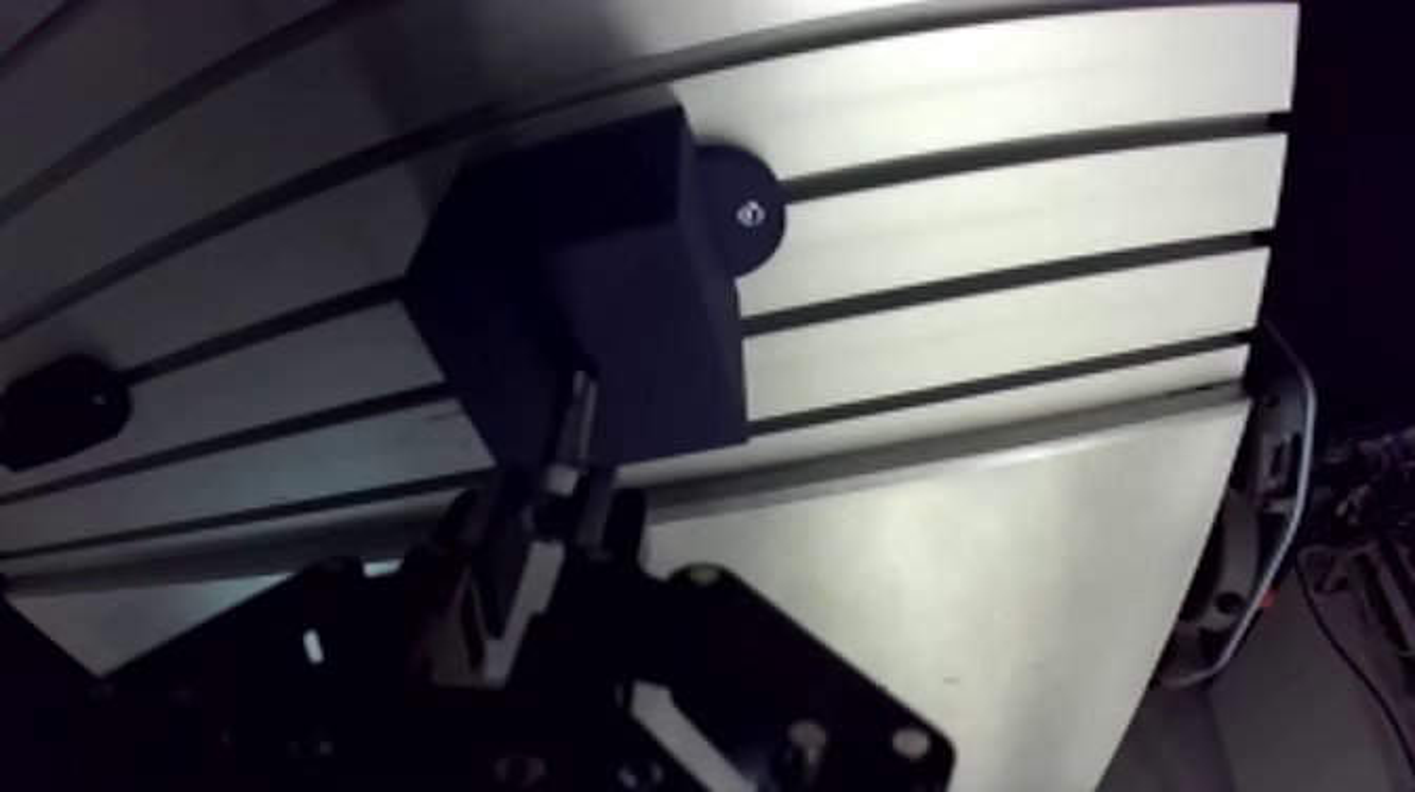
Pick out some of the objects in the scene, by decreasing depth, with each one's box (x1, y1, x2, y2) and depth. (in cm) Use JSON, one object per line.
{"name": "black plastic part", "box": [0, 356, 131, 472], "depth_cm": 29.4}
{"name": "black plastic part", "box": [697, 145, 788, 278], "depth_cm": 23.8}
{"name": "black plastic part", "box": [404, 107, 748, 470], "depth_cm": 18.5}

